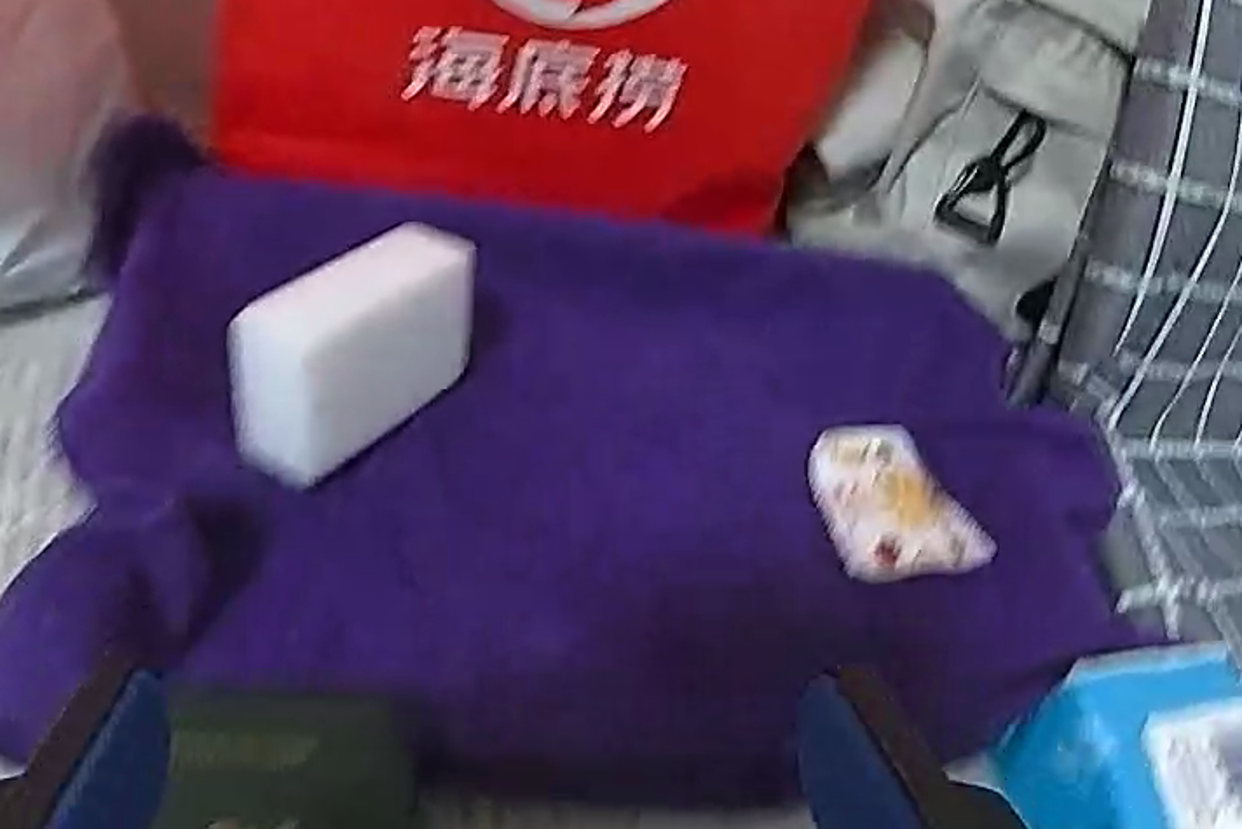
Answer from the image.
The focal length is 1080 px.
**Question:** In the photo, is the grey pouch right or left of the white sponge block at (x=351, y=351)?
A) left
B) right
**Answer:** B

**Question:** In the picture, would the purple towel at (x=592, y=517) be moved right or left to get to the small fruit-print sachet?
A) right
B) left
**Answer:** A

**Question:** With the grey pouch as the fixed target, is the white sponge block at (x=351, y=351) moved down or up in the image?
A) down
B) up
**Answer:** B

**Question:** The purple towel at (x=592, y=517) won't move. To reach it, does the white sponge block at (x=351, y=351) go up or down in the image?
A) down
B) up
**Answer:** A

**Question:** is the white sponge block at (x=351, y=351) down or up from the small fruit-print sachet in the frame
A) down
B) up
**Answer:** B

